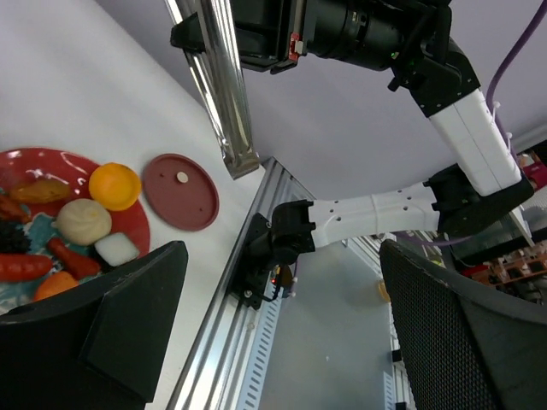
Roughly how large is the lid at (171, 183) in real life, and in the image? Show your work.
Physical size ≈ 14.3 cm
Edge pixels: (150, 162), (211, 223)
Apparent size = √((211 - 150)² + (223 - 162)²) = 86 px
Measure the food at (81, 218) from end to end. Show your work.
Physical size ≈ 5.5 cm
Edge pixels: (72, 201), (95, 241)
Apparent size = √((95 - 72)² + (241 - 201)²) = 46 px
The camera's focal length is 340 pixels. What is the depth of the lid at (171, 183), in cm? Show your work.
Distance = focal length × physical size / apparent size = 340 × 14.3 / 86 = 56.5 cm
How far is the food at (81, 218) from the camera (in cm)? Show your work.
Distance = focal length × physical size / apparent size = 340 × 5.5 / 46 = 40.7 cm
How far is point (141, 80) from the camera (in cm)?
63.4
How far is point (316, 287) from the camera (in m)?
0.733
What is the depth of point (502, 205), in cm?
44.2
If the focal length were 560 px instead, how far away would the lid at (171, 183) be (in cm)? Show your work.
Distance = focal length × physical size / apparent size = 560 × 14.3 / 86 = 93.1 cm
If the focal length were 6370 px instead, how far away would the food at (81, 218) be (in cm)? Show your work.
Distance = focal length × physical size / apparent size = 6370 × 5.5 / 46 = 761.6 cm
